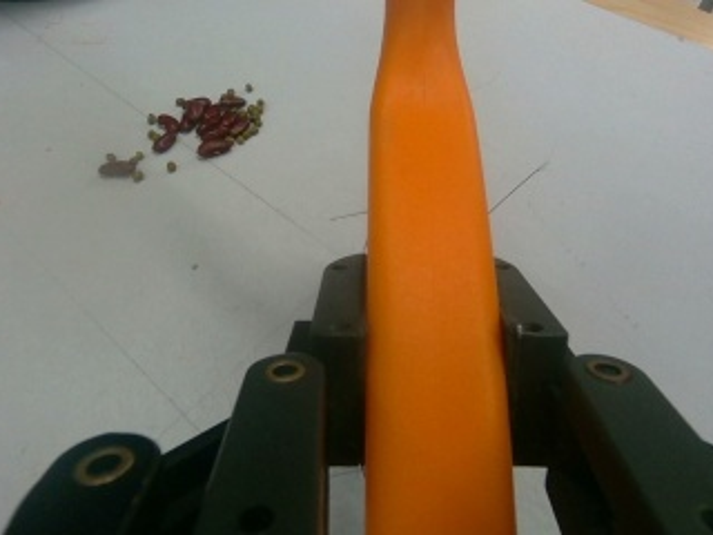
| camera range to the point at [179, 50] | 31.6cm |
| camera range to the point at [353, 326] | 7.9cm |
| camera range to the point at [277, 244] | 22.8cm |
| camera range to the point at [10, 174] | 25.2cm |
